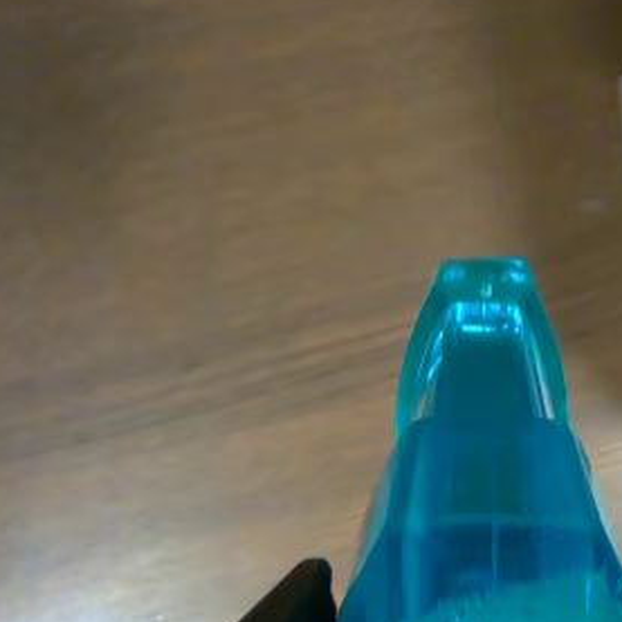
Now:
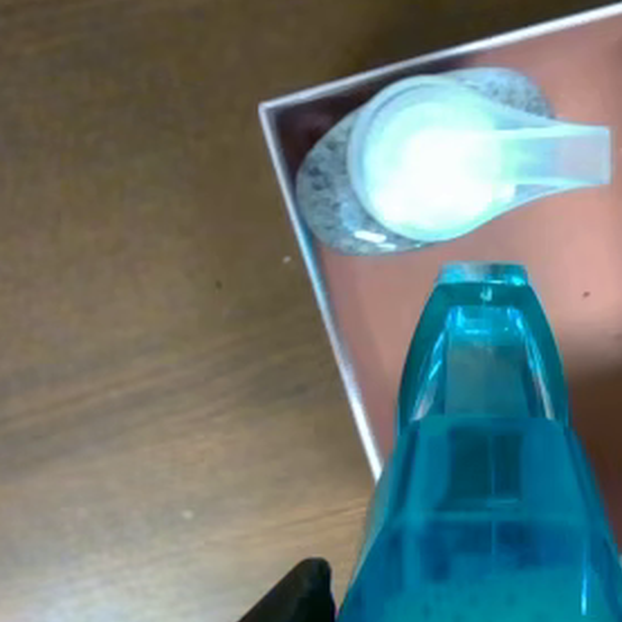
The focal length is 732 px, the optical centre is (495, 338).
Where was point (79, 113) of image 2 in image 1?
[407, 44]
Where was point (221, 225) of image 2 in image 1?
[531, 167]
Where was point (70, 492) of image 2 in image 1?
[350, 432]
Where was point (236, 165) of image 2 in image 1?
[554, 108]
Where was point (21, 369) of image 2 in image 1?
[316, 305]
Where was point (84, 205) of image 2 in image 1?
[400, 139]
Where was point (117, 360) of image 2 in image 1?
[414, 299]
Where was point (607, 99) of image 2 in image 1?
out of view
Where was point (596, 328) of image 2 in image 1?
out of view
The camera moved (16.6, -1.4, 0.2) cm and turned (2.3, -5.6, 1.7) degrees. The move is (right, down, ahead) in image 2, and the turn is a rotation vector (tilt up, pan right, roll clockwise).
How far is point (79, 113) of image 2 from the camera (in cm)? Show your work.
In image 1: (407, 44)
Lens distortion: small
With the camera's turn undone = (407, 44) rotated by (-2.3, 5.6, -1.7) degrees = (472, 81)
Shift in x = 472 − 79 = 393 px
Pixels from centre = 472 − 495 = -23 px
Depth = (focal length × move right − pixels from centre × move ahead) ÷ shift = (732 × 16.6 − (-23) × 0.2) ÷ 393 = (12151.2 − (-4.6)) ÷ 393 = 12155.8 ÷ 393 = 30.9 cm
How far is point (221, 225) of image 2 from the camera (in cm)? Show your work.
In image 1: (531, 167)
Lens distortion: small
With the camera's turn undone = (531, 167) rotated by (-2.3, 5.6, -1.7) degrees = (598, 194)
Shift in x = 598 − 221 = 377 px
Pixels from centre = 598 − 495 = 103 px
Depth = (focal length × move right − pixels from centre × move ahead) ÷ shift = (732 × 16.6 − 103 × 0.2) ÷ 377 = (12151.2 − 20.6) ÷ 377 = 12130.6 ÷ 377 = 32.2 cm
